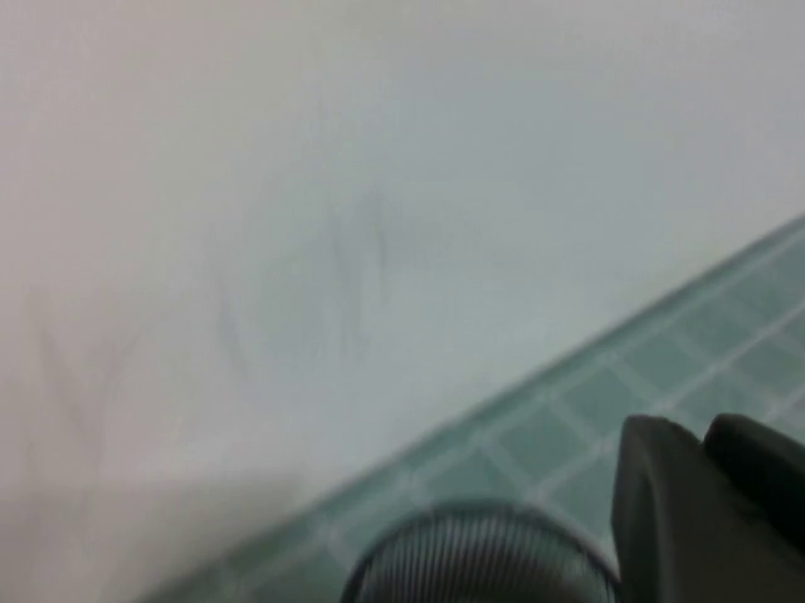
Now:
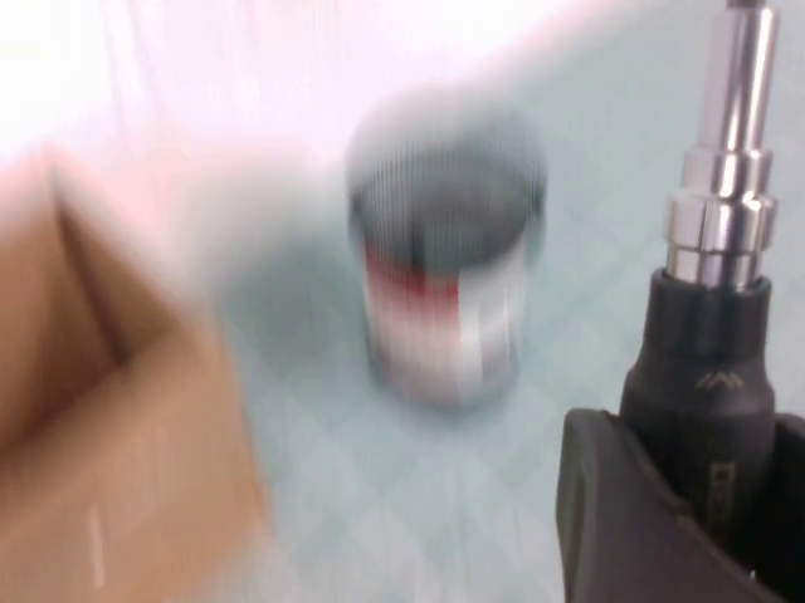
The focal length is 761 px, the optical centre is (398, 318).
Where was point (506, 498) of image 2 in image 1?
out of view
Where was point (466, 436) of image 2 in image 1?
out of view
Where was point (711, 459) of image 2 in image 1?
moved
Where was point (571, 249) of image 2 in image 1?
hidden
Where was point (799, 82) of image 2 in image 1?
out of view
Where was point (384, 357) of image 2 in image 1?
out of view
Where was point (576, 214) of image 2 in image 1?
hidden
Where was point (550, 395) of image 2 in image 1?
out of view
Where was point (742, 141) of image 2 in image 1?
moved
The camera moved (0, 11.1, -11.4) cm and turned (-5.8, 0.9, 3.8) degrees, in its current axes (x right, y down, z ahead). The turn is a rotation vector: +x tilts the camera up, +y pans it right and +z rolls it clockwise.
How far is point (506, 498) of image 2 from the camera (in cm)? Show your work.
Match in image 1: out of view, so can't triangulate
Depth by eye ≈ 38.2 cm
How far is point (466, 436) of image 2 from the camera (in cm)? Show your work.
Match in image 1: out of view, so can't triangulate
Depth by eye ≈ 40.5 cm
